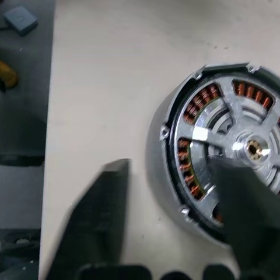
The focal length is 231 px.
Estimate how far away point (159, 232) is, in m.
0.116
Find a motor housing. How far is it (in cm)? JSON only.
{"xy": [192, 192], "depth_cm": 10.5}
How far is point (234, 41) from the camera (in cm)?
15.2
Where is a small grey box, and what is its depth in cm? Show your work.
Pixel: (21, 17)
Edges: (11, 28), (28, 11)
Size in the image = sqrt((28 - 11)^2 + (28 - 11)^2) = 24 px
Real size: about 8.7 cm
Depth = focal length * real size / size in the image = 231 * 8.7 / 24 = 83.7 cm
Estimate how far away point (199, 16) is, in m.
0.145
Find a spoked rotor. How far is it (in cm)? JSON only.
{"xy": [224, 137], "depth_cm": 11.1}
